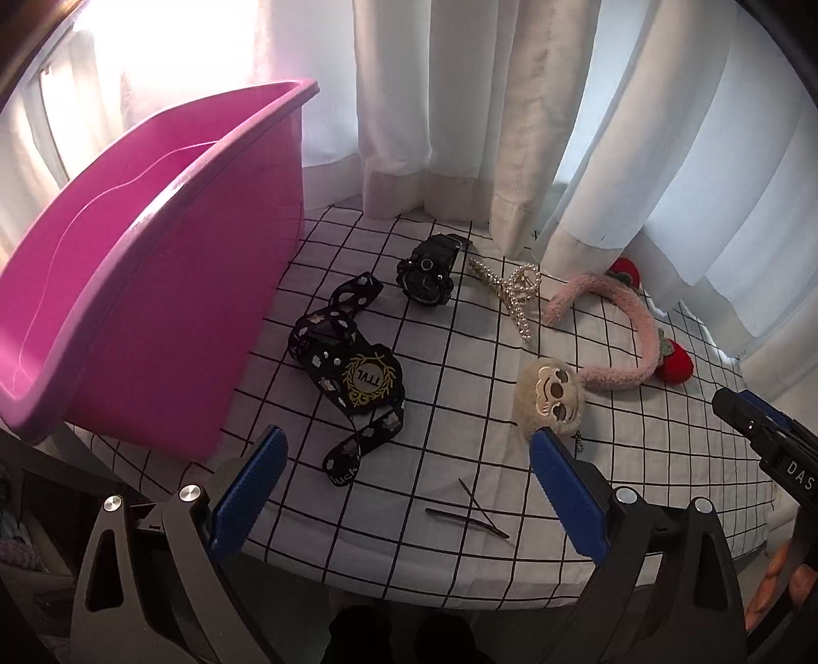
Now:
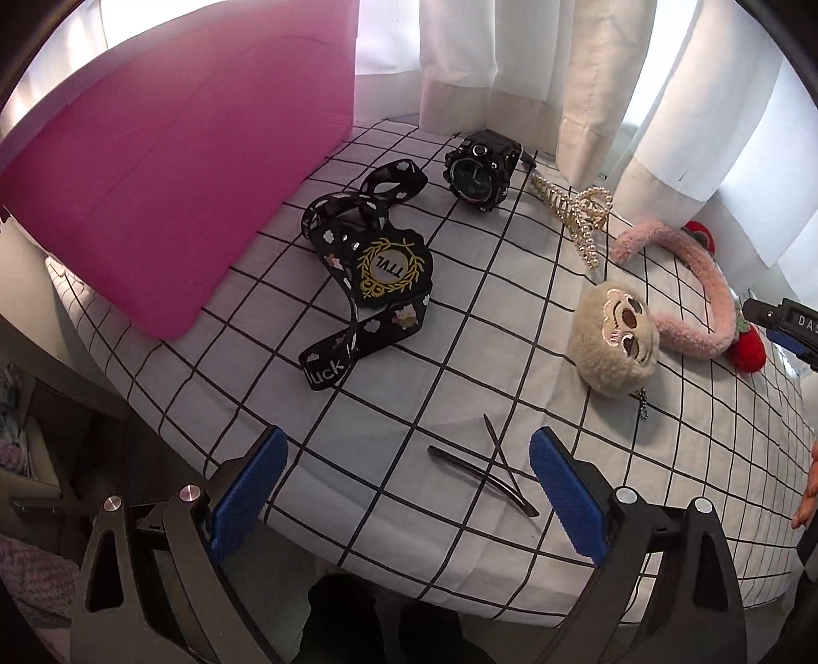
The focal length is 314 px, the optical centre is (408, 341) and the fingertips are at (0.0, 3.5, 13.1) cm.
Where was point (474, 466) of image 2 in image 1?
[458, 515]
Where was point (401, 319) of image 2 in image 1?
[388, 425]
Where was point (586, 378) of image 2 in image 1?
[528, 438]
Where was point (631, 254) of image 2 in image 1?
[561, 314]
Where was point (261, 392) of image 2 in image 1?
[294, 492]
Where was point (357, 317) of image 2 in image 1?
[355, 427]
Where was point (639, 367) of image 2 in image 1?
[567, 425]
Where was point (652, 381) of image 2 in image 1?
[584, 421]
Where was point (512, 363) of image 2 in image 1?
[472, 437]
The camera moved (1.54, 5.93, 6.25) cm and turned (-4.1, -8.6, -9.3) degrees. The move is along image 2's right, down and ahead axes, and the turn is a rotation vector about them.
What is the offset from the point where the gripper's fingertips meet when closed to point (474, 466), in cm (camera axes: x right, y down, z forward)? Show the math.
Match in image 1: (458, 515)
Lens distortion: too large to triangulate
Depth ≈ 15.6 cm
Right of the camera ≈ 3.5 cm
Down from the camera ≈ 6.7 cm
Offset = (right, down, depth) - fingertips = (3.5, 6.7, 15.6) - (0.0, 3.5, 13.1) = (3.5, 3.2, 2.5) cm
Would the fingertips close on that exact spot? no
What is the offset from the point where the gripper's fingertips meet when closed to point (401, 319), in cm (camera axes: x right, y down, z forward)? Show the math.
Match in image 1: (388, 425)
Lens distortion: small
With the camera's turn undone = (388, 425) rotated by (4.1, 8.6, 9.3) degrees = (424, 401)
Shift in y = 401 - 319 = 82 px
Pixels from centre = 401 - 341 = 60 px
Depth = (focal length · move down - pixels from centre · move ahead) / shift = (314 · 5.93 - 60 · 6.25) / 82 = (1862.02 - 375) / 82 = 1487.02 / 82 = 18.1 cm
Right of the camera = (x - centre x) · depth / focal length = (401 - 408) · 18.1 / 314 = -0.4 cm
Down from the camera = (y - centre y) · depth / focal length = (319 - 341) · 18.1 / 314 = -1.3 cm
Offset = (right, down, depth) - fingertips = (-0.4, -1.3, 18.1) - (0.0, 3.5, 13.1) = (-0.4, -4.8, 5.0) cm
Would the fingertips close on that exact spot? no
